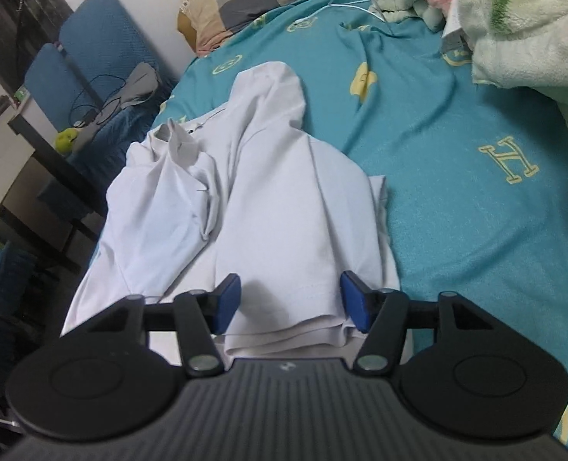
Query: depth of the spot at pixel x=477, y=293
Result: 13.4 centimeters
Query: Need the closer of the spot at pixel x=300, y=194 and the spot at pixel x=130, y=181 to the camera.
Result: The spot at pixel x=300, y=194
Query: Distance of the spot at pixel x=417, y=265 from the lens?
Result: 15.9 centimeters
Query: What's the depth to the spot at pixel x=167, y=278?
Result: 23.0 centimeters
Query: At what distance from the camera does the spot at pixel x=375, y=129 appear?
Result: 23.8 centimeters
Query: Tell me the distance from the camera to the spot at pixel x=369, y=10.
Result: 43.1 centimeters
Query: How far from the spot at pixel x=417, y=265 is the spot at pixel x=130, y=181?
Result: 32.6 centimeters
